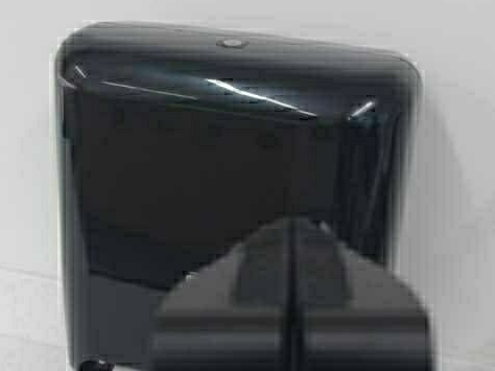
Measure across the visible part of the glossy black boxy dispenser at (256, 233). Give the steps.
Real size ~ 29.0 cm
Endpoints: (62, 239), (396, 230)
Size in pixels = sqrt((396 - 62)**2 + (239 - 230)**2) = 334 px
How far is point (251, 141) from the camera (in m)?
0.53
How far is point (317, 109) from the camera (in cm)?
51.9
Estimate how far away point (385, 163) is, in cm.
53.8
